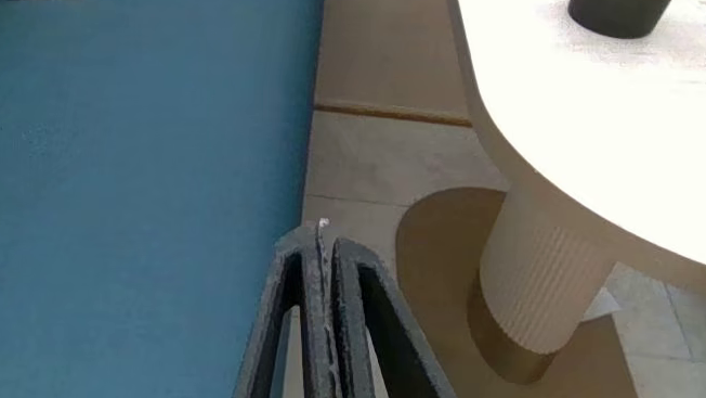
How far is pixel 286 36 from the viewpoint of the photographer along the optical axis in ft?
3.45

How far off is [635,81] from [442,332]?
0.84 metres

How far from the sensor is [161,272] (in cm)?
67.4

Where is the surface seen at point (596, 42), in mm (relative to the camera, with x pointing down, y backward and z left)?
(-106, -535, -166)

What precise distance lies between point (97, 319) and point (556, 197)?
0.42 m

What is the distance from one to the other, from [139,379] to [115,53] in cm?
53.2

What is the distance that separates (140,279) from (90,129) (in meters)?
0.25

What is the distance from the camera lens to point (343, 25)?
5.429ft

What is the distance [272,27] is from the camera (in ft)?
3.47

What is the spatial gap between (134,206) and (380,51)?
3.472 feet

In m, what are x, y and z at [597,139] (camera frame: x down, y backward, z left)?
(-0.033, -0.444, -0.140)

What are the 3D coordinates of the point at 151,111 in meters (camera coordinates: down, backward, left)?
(-0.109, -0.867, 0.250)

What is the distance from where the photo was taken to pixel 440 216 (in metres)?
1.52

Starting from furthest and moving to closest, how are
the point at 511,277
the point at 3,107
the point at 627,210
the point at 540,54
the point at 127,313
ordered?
the point at 511,277
the point at 3,107
the point at 127,313
the point at 540,54
the point at 627,210

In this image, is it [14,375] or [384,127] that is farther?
[384,127]

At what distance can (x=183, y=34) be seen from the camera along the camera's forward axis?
1014 mm

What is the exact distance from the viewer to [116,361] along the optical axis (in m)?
0.59

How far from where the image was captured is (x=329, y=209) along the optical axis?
150.3 cm

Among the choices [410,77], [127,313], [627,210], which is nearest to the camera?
[627,210]

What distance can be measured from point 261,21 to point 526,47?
2.052 ft

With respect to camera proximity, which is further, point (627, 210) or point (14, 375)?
point (14, 375)

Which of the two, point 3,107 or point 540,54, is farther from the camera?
point 3,107

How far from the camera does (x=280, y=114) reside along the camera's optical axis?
0.91m
